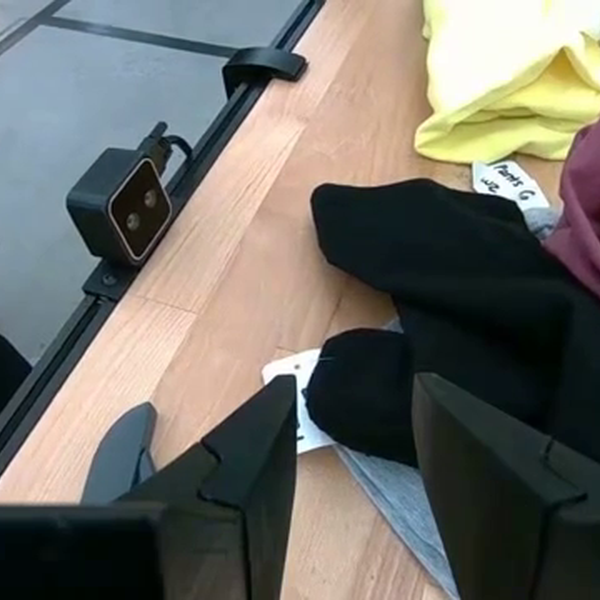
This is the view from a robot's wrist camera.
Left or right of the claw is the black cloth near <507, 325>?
right

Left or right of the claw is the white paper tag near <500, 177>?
right

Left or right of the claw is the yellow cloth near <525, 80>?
right

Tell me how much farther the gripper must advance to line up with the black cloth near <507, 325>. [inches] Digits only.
3.7

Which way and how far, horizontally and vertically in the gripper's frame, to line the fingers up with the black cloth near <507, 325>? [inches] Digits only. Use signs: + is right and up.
2.7, -0.9

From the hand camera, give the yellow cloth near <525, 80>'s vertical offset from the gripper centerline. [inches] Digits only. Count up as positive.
2.7

